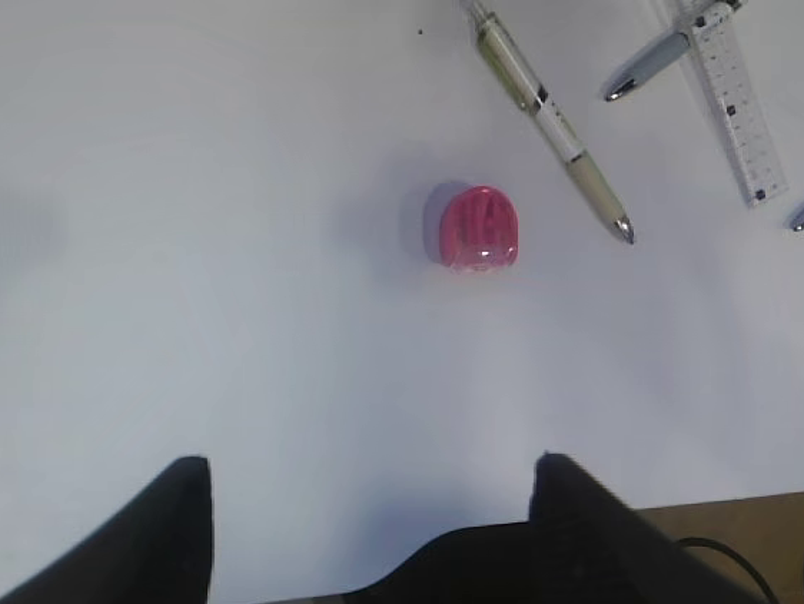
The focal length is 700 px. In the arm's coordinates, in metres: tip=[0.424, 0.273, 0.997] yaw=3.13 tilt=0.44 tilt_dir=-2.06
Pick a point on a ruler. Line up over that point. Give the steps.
Ruler: at (733, 99)
Going straight down, the gripper lands at: (266, 396)
Gap right in the image ~ 0.251 m
Gap up in the image ~ 0.161 m
Image right, in the arm's axes = (cos(yaw), sin(yaw)) = (cos(3.13), sin(3.13)) = (-1.000, 0.012)
Image up, in the arm's axes = (-sin(yaw), cos(yaw)) = (-0.012, -1.000)
Move = gap right * image right + gap up * image up = 0.251 * (-1.000, 0.012) + 0.161 * (-0.012, -1.000) = (-0.253, -0.158) m
New position = tip + move = (0.424, 0.273) + (-0.253, -0.158) = (0.171, 0.115) m
Distance to move = sqrt((-0.253)**2 + (-0.158)**2) = 0.298 m
Lined up before moving (within 0.02 m)? 0.298 >= 0.02, so no
